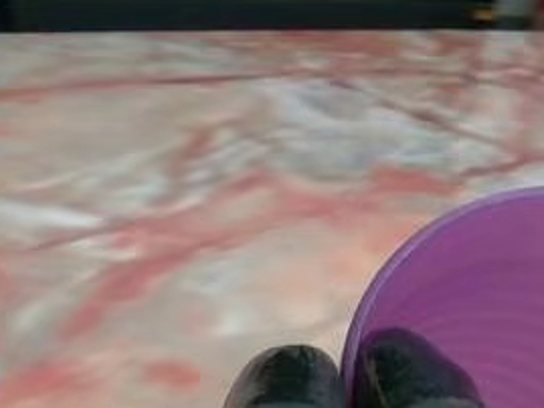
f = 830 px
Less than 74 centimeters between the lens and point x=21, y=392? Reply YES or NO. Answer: YES
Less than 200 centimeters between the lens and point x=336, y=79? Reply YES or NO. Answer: YES
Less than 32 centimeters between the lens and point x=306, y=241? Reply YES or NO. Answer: NO
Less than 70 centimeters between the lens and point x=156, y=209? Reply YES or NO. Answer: YES
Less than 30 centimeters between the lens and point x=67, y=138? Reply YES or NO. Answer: NO
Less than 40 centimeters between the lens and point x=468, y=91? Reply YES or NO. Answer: NO
